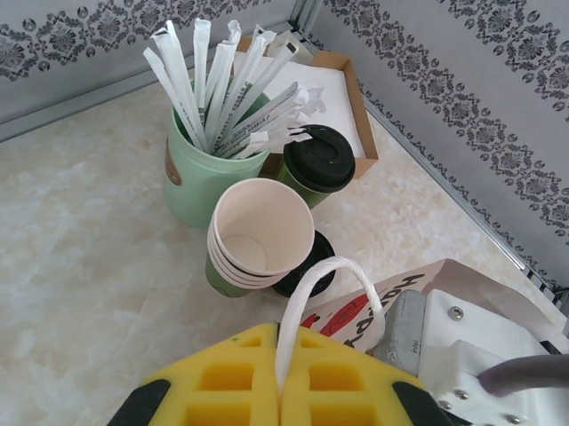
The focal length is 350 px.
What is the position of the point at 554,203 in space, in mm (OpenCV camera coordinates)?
(457, -20, 573)

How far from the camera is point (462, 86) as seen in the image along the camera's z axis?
578 mm

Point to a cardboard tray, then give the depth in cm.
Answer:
[356, 106], 56.8 cm

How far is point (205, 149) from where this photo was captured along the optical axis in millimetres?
376

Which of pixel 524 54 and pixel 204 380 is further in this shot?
pixel 524 54

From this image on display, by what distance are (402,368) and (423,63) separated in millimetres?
617

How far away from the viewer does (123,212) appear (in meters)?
0.420

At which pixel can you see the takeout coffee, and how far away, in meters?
(319, 161), 0.389 meters

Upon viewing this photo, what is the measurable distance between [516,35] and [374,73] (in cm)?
24.0

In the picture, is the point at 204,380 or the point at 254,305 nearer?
the point at 204,380

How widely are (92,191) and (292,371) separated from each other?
0.422 m

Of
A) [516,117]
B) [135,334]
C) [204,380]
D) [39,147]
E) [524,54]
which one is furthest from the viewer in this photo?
[516,117]

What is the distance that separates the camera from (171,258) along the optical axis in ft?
1.360

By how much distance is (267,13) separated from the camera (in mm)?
646

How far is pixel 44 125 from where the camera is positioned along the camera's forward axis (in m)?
0.440

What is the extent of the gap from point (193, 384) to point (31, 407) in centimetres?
36.2

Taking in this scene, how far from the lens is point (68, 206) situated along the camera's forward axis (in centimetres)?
40.3

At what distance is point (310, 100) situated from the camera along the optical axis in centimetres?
30.7

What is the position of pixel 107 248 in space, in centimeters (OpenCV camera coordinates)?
(-19.5, 3.8, 39.6)
